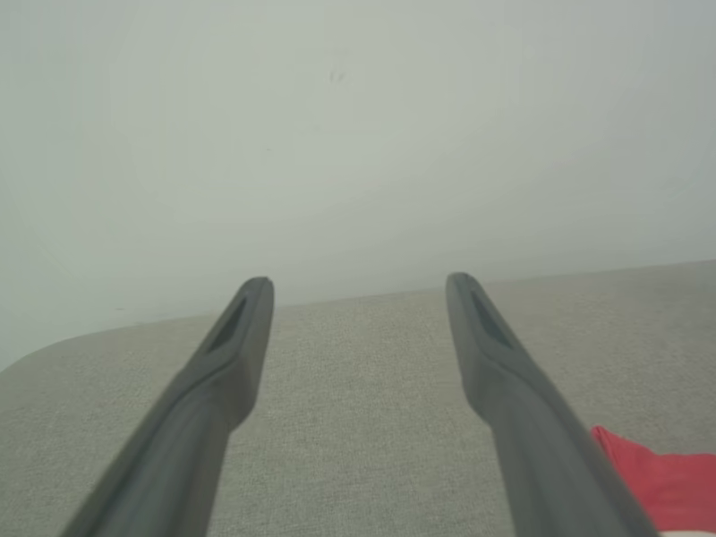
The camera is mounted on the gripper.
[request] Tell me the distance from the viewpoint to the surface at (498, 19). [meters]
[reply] Approximately 0.584 m
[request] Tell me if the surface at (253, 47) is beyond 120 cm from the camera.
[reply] No
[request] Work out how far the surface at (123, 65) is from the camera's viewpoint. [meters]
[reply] Approximately 0.579 m
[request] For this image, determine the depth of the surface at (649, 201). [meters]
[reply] Approximately 0.708 m
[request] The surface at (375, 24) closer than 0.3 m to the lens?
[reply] No
